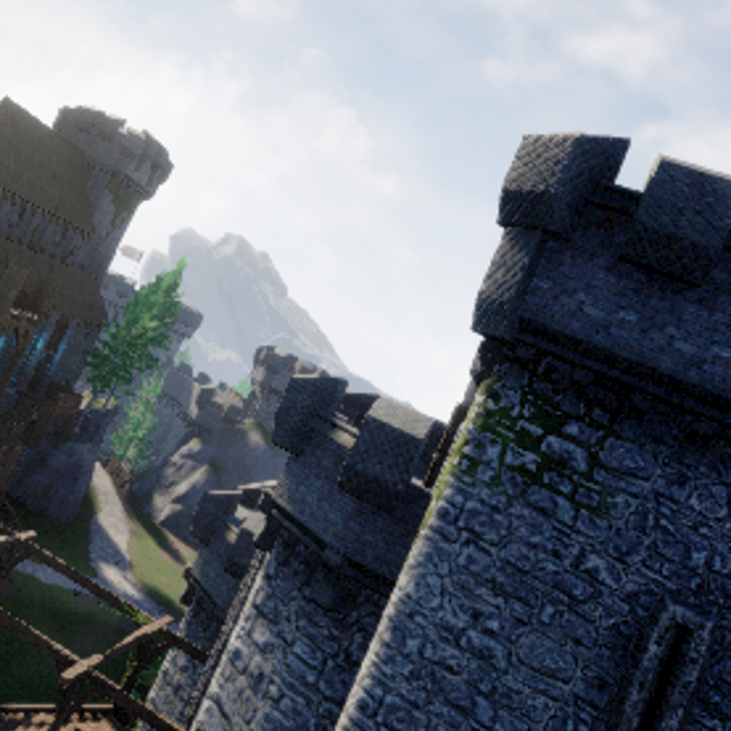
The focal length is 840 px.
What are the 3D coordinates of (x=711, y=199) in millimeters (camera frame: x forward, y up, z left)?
(15063, 2897, -5607)

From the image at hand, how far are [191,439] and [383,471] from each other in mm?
62541

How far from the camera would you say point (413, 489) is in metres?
20.1

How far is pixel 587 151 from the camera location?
15553 mm

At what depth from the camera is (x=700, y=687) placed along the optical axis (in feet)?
51.0

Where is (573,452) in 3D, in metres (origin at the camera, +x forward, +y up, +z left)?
(16.02, -1.36, -3.45)

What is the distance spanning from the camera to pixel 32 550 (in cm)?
3027

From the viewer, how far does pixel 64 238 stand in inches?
2289

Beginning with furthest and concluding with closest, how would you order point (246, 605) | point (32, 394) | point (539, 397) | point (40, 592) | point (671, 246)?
point (32, 394) > point (40, 592) > point (246, 605) > point (539, 397) > point (671, 246)

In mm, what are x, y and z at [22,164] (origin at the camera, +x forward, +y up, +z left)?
(50725, 12967, 22278)

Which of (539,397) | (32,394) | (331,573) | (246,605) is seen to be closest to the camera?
(539,397)

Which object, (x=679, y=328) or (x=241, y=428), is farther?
(x=241, y=428)

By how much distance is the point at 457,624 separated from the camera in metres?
16.0

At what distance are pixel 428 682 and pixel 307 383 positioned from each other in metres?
8.44

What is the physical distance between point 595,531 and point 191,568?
22607mm

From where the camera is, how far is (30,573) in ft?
149

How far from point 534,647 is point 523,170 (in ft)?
27.2

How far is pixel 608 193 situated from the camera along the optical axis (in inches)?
623

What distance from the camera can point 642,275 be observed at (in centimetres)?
1562

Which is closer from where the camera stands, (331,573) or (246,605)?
(331,573)

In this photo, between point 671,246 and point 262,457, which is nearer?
point 671,246

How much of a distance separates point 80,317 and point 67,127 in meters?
15.6

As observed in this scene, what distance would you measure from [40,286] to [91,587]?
17.4 meters
